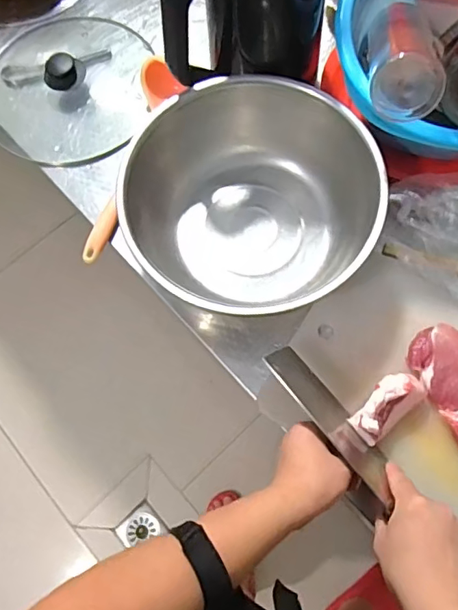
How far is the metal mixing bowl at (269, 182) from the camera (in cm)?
59.8
